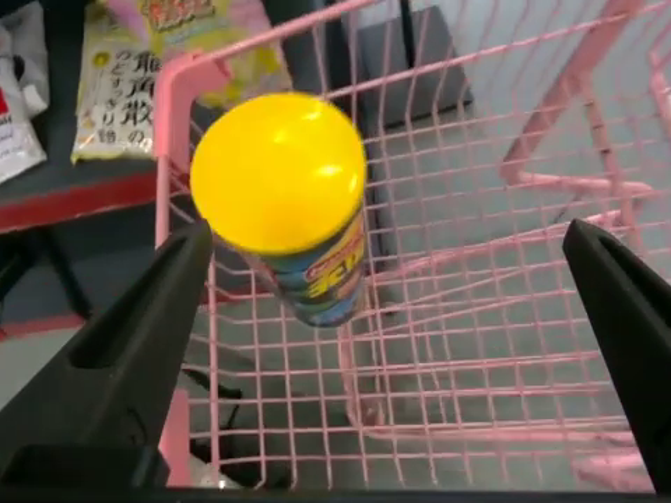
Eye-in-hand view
Please report the distance between the lens and the surface at (196, 27). about 47.6 cm
Report the point-to-point distance between the can seen at (278, 176) and the surface at (333, 215). about 2.5 cm
Say the depth of the can seen at (278, 176). about 17.5 cm
What depth would a depth sensor at the camera report for the surface at (450, 99)? about 111.4 cm
Estimate the true distance between the surface at (481, 277) and the surface at (450, 99). about 46.1 cm
distance from the surface at (83, 249) to the surface at (196, 27)? about 74.0 cm
Which is nearer to the camera, would you say: the surface at (333, 215) or the surface at (323, 268)? the surface at (333, 215)
